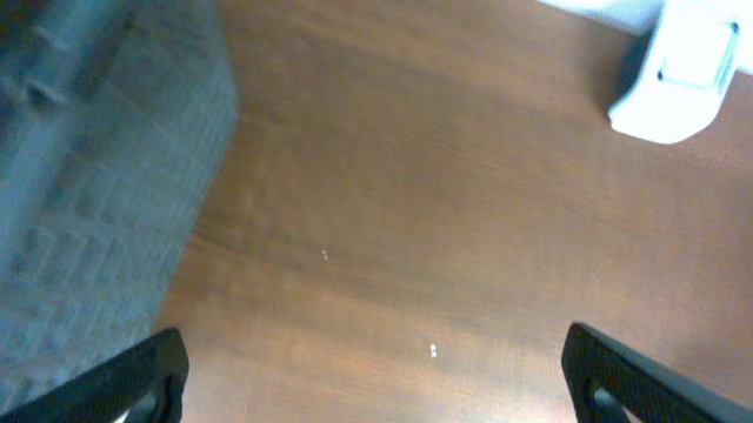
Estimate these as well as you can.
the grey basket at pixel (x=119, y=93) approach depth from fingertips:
13.4 cm
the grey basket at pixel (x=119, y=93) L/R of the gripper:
left
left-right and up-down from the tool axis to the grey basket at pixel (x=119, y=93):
13.4 cm to the left, 4.1 cm up
